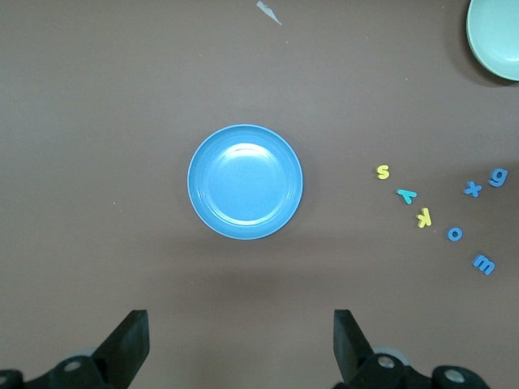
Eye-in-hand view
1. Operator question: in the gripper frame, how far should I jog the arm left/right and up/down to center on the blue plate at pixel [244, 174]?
2.1 cm left, 6.9 cm up
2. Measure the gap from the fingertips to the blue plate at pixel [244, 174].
40.5 cm
